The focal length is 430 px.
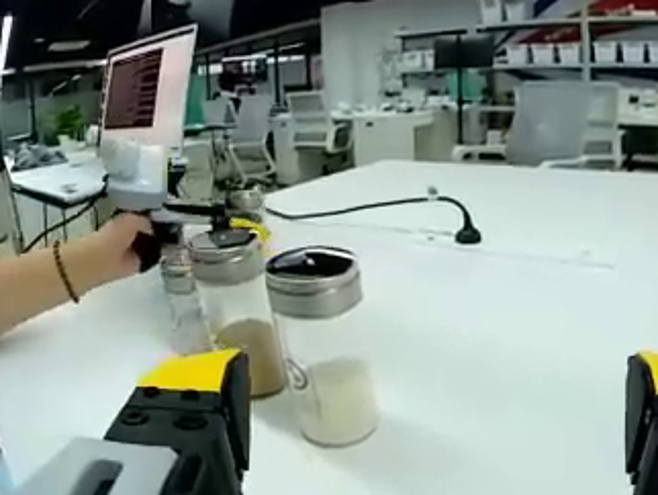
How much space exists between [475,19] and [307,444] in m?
5.615

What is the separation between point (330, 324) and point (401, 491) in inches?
4.24

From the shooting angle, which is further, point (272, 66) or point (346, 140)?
point (272, 66)

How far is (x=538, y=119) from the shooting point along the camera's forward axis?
1783mm

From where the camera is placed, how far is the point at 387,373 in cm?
33.8

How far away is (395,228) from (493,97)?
512.3 centimetres

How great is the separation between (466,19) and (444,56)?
5.139 feet

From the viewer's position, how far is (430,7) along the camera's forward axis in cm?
488.8

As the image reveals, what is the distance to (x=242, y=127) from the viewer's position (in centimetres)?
326.3

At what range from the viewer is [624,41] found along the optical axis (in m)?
3.562

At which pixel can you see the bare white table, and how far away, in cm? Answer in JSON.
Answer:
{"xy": [487, 493], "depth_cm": 20.6}

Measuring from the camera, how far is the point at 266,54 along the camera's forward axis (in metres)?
5.275

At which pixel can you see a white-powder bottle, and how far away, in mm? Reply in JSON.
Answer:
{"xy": [315, 346], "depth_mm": 241}

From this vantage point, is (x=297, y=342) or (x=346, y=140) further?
(x=346, y=140)

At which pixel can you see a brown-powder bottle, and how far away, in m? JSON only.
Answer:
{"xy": [231, 313], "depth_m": 0.300}

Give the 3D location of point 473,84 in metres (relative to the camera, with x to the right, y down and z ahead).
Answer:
(1.374, -1.578, 3.818)

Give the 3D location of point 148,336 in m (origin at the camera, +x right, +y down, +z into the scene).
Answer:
(-0.191, 0.097, 0.419)

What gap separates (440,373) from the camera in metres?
0.327

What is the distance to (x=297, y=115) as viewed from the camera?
13.286 feet

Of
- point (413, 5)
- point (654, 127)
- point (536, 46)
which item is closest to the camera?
point (654, 127)
